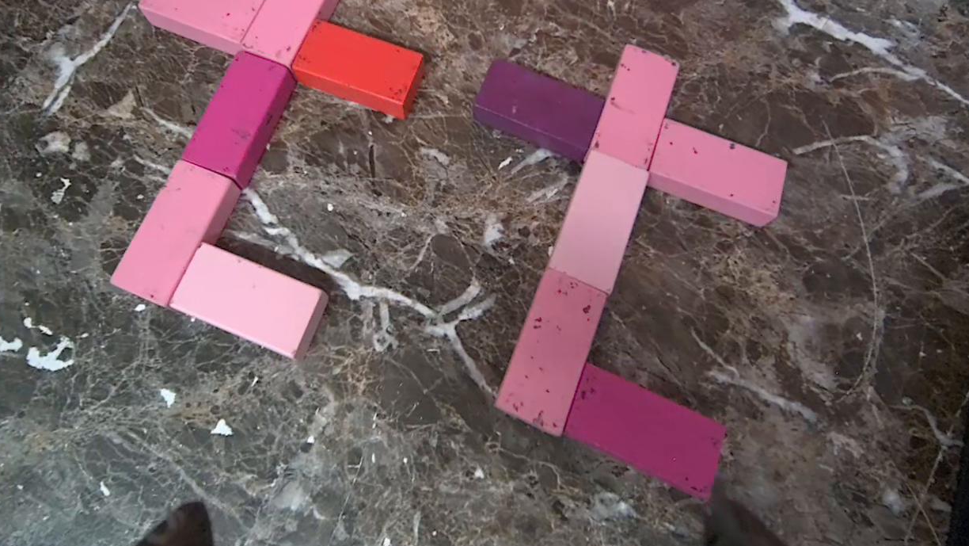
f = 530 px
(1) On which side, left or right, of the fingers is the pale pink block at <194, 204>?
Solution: left
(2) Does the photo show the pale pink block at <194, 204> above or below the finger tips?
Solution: above
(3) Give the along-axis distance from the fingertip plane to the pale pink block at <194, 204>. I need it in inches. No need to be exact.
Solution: 6 in
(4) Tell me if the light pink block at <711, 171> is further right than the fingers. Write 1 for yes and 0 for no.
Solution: 1
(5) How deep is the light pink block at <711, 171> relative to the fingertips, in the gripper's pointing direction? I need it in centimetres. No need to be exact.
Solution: 18 cm
